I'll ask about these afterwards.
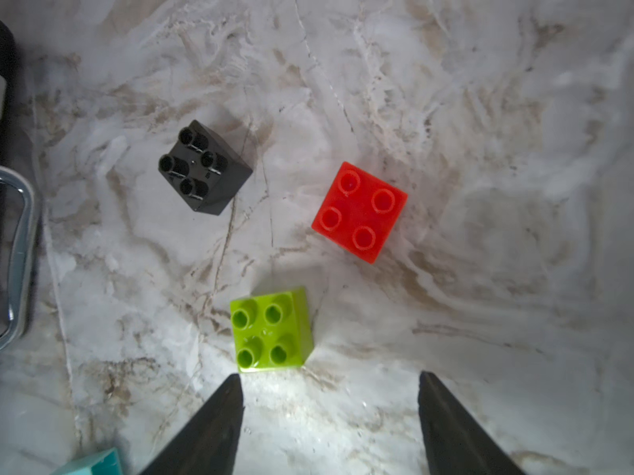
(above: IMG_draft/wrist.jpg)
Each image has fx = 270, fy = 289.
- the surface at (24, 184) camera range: 18.1 centimetres
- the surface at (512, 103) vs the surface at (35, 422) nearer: the surface at (512, 103)
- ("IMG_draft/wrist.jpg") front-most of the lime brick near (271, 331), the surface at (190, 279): the lime brick near (271, 331)
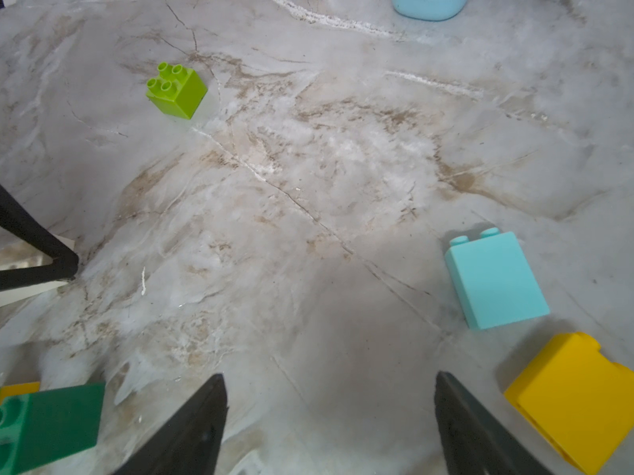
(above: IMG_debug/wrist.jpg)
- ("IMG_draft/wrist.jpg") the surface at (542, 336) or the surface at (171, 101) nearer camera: the surface at (542, 336)
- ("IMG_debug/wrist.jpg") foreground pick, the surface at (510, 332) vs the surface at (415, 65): the surface at (510, 332)
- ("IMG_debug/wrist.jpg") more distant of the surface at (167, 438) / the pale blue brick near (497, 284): the pale blue brick near (497, 284)
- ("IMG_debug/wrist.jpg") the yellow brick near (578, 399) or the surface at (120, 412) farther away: the surface at (120, 412)
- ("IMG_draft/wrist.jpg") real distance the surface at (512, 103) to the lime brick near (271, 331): 14.6 centimetres
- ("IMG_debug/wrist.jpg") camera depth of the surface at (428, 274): 14.5 centimetres
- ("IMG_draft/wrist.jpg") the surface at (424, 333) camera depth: 12.2 centimetres
